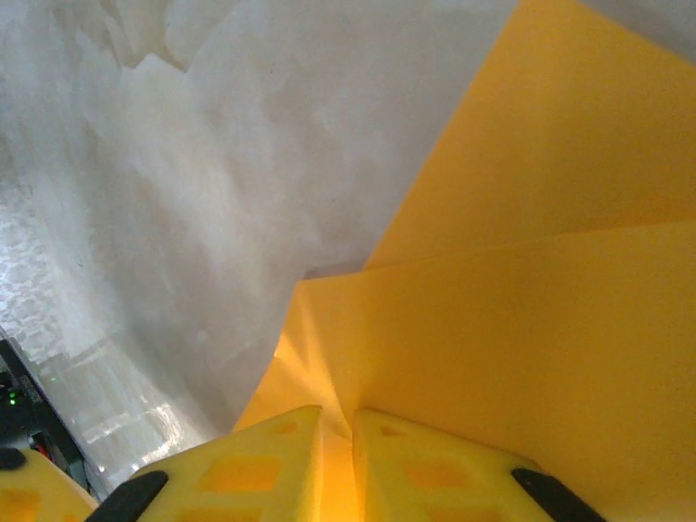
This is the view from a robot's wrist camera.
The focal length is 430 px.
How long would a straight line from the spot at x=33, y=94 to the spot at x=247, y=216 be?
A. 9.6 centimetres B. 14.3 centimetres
B
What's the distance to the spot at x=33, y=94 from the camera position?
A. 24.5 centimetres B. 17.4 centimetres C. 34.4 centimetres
B
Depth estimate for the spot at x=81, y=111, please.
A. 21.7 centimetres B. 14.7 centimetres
B
